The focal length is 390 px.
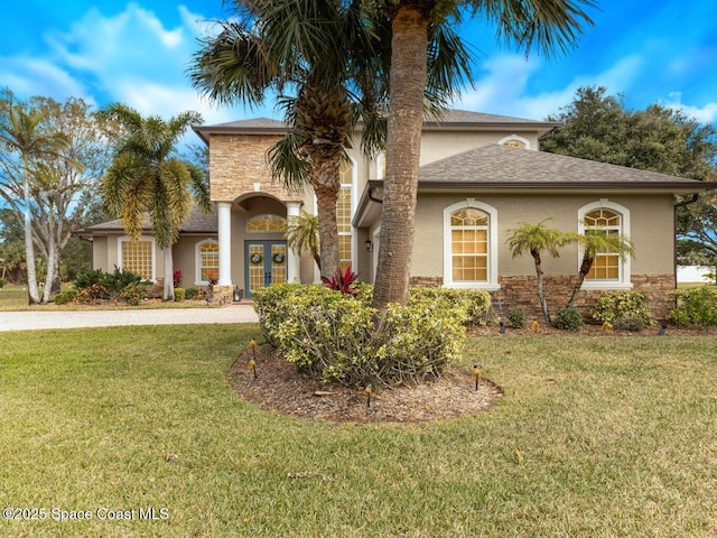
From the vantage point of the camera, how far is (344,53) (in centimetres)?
664

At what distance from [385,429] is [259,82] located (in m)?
7.02

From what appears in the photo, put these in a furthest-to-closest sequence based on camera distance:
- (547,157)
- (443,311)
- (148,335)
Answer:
(547,157)
(148,335)
(443,311)

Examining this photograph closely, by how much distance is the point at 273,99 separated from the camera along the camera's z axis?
8477mm

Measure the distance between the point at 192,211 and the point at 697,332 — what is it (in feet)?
72.2

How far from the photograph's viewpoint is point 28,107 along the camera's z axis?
1794 cm

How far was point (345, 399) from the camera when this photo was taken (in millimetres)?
4621

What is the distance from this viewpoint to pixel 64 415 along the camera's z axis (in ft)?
14.1

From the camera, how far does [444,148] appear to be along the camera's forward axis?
17891 millimetres

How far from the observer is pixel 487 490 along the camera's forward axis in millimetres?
2803

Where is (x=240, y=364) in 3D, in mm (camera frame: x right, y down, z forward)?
(-2052, 1663, 6699)

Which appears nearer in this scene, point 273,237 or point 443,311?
point 443,311

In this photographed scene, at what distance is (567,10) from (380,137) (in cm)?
416

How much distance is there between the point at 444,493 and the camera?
2.75 meters

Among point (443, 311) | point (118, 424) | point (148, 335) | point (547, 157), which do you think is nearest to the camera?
point (118, 424)

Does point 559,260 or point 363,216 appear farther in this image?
point 363,216

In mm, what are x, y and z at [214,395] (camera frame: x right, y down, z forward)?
(-1864, 1632, 4996)

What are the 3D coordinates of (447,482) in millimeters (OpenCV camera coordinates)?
(667, 1599, 2891)

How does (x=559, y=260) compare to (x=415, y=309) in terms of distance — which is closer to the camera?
(x=415, y=309)

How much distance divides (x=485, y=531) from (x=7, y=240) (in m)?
56.1

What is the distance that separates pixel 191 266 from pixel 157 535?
19.0 metres

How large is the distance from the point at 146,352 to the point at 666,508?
7.96 metres

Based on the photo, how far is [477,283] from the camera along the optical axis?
34.2 ft
